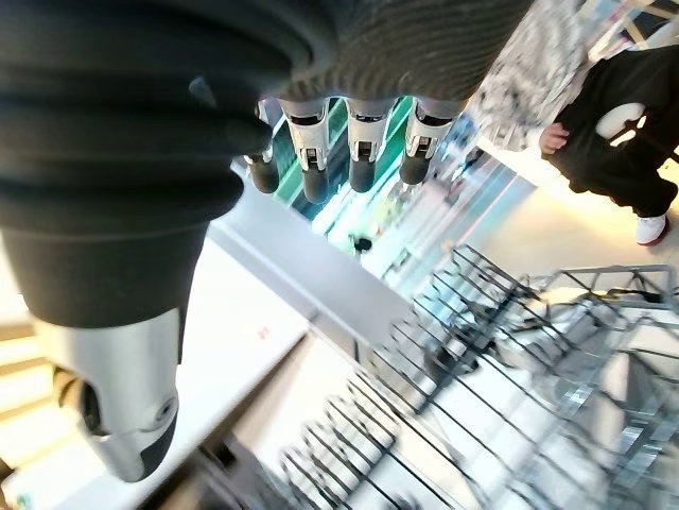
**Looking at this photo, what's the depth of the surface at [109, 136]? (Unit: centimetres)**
5.2

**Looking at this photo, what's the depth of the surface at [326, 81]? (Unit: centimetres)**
8.3

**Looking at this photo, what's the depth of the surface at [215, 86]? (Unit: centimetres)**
5.7

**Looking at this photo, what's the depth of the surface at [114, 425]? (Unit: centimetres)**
9.4

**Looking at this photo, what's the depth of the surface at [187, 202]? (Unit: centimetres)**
6.6

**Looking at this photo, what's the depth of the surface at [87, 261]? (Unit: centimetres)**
6.5

